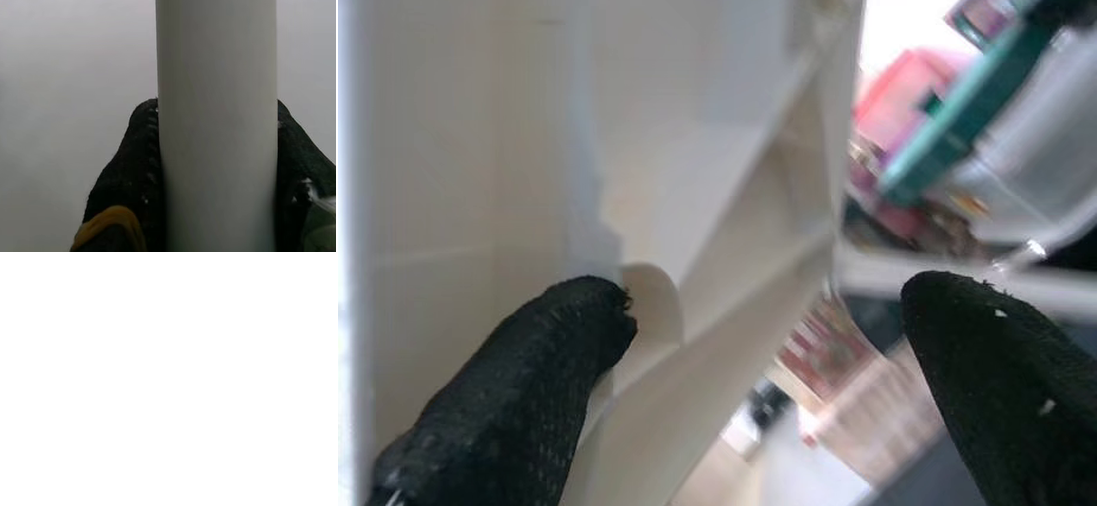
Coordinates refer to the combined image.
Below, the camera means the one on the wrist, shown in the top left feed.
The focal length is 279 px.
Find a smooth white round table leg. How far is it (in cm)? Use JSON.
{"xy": [216, 65], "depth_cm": 5.6}
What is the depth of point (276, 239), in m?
0.06
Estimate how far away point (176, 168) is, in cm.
6.2
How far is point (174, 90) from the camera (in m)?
0.06
